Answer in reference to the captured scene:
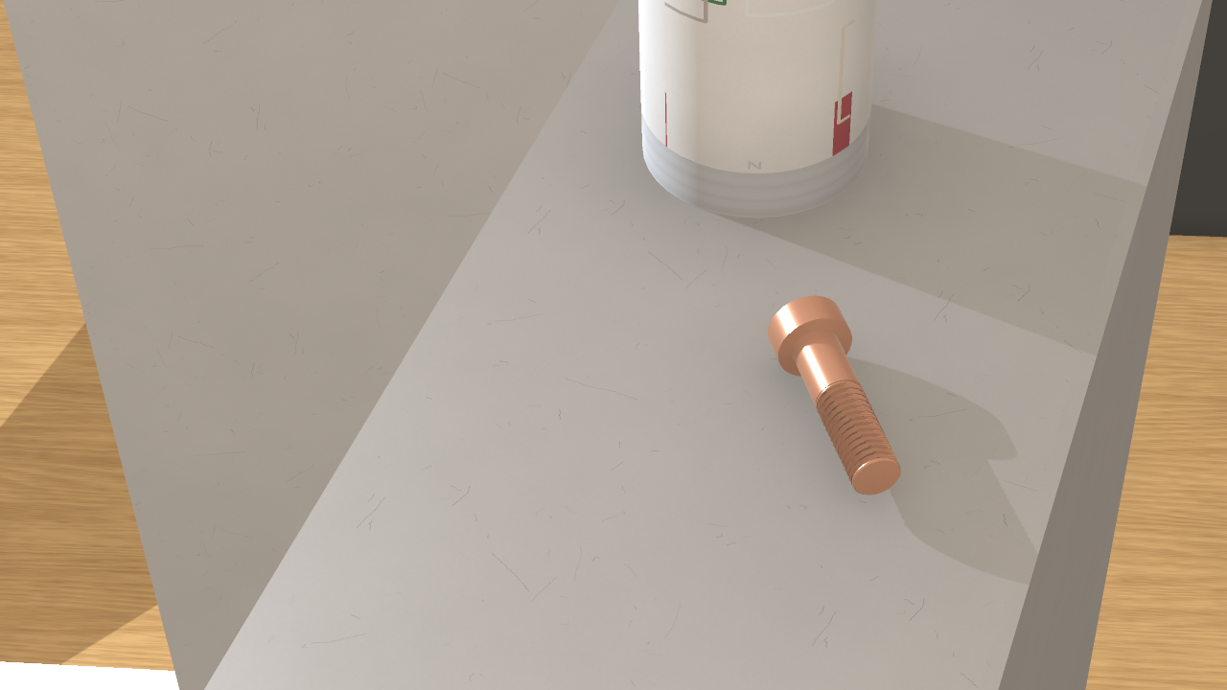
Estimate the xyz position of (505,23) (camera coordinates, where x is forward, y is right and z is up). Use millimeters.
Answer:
(780, -37, 109)

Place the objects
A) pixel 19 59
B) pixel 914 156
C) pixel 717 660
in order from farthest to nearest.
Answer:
pixel 19 59 > pixel 914 156 > pixel 717 660

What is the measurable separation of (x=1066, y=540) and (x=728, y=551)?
127 millimetres

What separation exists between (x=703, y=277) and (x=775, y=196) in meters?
0.031

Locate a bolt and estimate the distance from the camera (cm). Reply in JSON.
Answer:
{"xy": [834, 388], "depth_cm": 53.2}

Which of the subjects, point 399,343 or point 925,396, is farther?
point 399,343

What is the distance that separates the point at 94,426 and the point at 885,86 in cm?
195.9

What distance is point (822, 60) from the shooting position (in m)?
0.568

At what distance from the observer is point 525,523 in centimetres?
52.4

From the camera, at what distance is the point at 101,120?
0.784m

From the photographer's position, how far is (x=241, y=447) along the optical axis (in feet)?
2.954

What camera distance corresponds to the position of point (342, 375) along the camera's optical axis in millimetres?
881

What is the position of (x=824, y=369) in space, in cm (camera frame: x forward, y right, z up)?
(53.6, 4.9, -0.6)

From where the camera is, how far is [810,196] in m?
0.597

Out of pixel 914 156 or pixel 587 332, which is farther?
pixel 914 156

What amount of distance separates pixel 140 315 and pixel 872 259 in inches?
13.99

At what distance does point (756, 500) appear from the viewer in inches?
20.74

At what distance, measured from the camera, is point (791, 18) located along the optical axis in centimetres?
55.6
